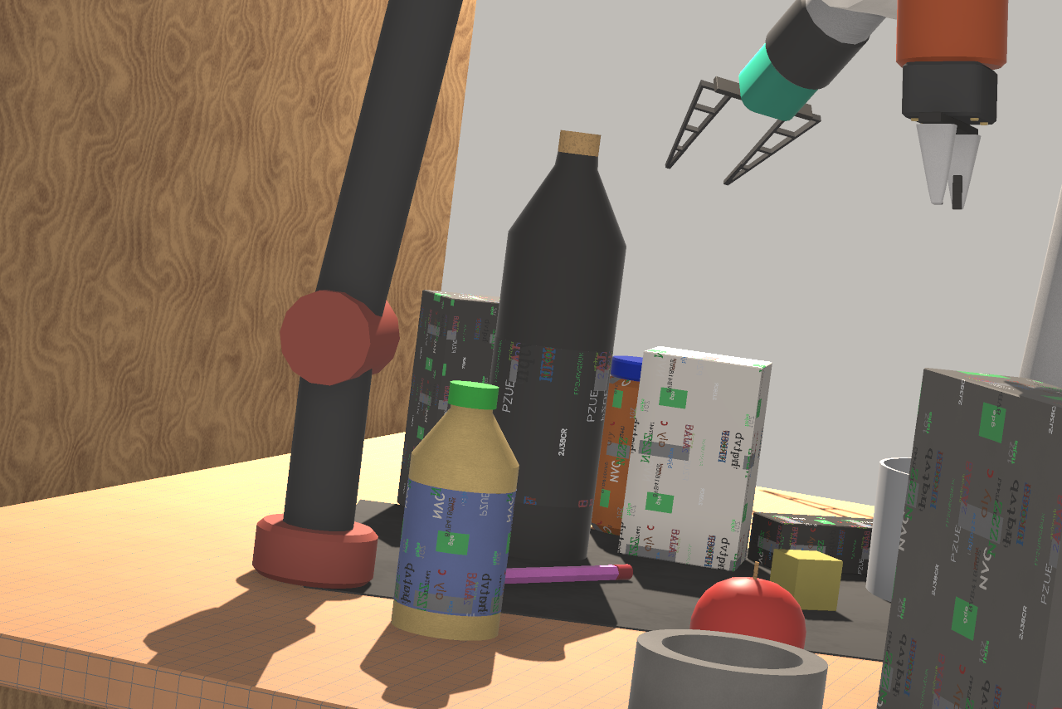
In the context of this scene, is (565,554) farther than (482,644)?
Yes

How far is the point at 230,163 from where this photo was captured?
6.626 feet

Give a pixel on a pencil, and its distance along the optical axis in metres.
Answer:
(568, 574), 1.734 metres

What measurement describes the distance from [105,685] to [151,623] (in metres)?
0.10

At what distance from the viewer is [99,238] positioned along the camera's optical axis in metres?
1.84

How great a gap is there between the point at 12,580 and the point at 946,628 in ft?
1.86

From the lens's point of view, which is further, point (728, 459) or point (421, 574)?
point (728, 459)

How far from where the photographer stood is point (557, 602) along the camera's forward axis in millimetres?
1659

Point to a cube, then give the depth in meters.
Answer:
[808, 577], 1.745 meters

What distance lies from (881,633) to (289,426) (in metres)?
0.69

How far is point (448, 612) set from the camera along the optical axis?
4.924ft

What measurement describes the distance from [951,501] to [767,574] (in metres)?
0.55

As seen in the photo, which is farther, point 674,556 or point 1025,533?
point 674,556

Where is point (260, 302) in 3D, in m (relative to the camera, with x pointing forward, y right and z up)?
(2.112, -0.229, 0.044)

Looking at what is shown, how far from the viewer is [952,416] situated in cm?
134.9

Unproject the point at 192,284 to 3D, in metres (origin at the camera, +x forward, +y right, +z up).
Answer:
(1.988, -0.270, 0.056)

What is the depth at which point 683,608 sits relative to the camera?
1.69 m

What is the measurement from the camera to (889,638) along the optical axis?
4.588ft

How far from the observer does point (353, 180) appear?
1.60m
